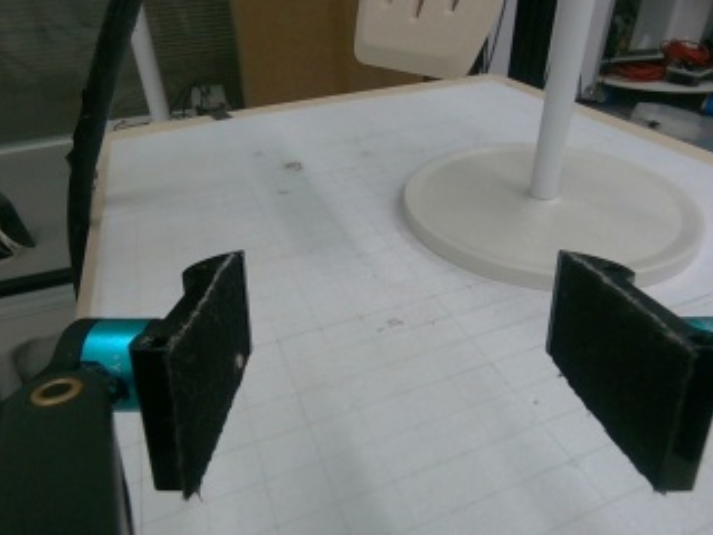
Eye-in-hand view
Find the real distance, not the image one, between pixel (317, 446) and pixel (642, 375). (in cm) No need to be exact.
16 centimetres
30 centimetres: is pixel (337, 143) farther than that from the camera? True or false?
true
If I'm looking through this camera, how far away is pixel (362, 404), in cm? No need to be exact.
22 centimetres
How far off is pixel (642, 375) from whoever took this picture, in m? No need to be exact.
0.08 metres
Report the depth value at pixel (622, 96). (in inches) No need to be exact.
104 inches
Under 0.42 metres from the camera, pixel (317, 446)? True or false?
true
